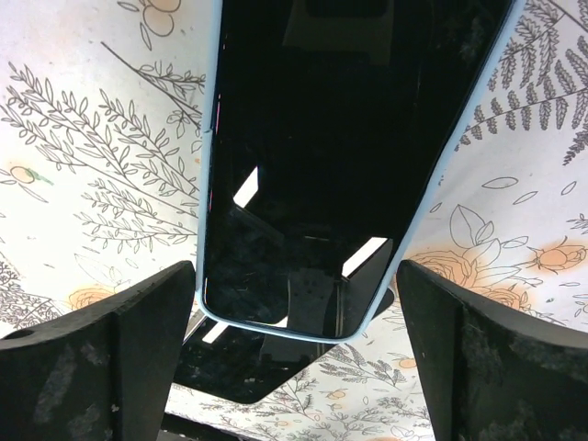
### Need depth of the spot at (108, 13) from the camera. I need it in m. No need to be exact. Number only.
0.10

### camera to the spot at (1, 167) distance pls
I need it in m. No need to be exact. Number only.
0.14

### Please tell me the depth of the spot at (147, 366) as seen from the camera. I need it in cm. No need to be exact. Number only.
10

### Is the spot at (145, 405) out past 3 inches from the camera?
yes

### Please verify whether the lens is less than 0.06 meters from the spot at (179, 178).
no

